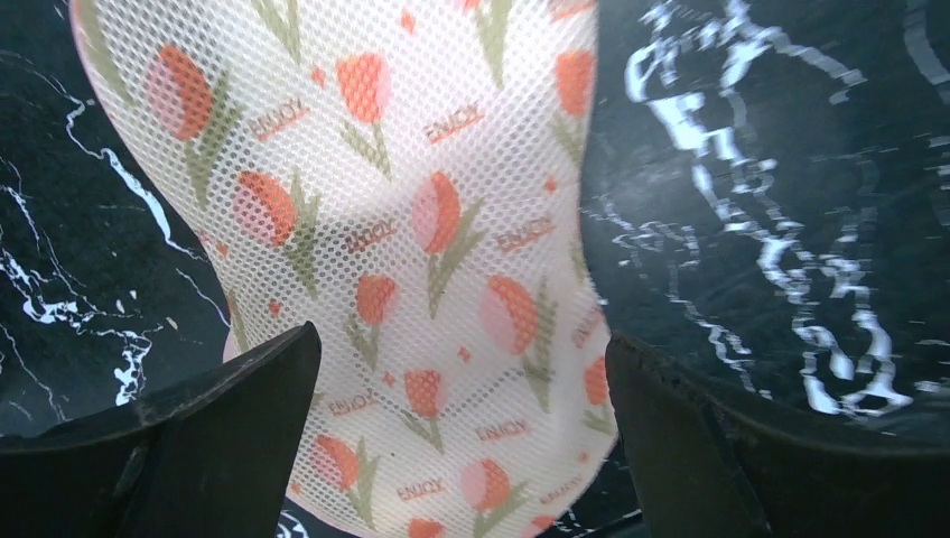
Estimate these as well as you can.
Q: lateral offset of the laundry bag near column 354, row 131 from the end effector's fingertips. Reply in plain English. I'd say 0.039 meters to the left.
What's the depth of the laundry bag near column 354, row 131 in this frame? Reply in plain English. Around 0.175 meters.
